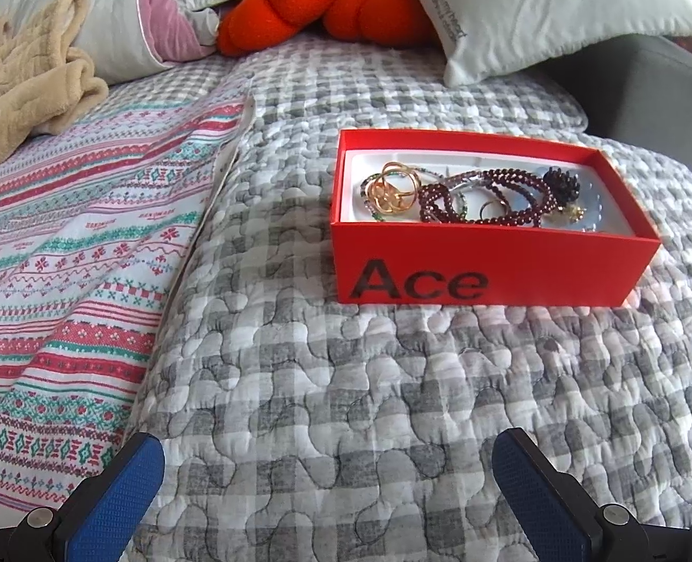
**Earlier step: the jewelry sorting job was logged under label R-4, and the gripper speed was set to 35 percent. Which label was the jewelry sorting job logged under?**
Label R-4

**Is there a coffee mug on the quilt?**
No, there is no coffee mug on the quilt.

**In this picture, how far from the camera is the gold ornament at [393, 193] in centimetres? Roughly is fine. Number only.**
21

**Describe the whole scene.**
An open red box with jewelry inside sits on a grey and white checked quilt. A cloth with red, green and white patterned stripes lies to the left, and pillows, a tan fabric and a bright orange plush-looking item are at the back. Two blue-padded gripper fingers show at the bottom of the view.

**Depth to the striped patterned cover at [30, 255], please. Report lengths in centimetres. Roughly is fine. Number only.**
34

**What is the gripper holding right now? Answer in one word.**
Nothing

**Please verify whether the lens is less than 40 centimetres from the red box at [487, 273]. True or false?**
True.

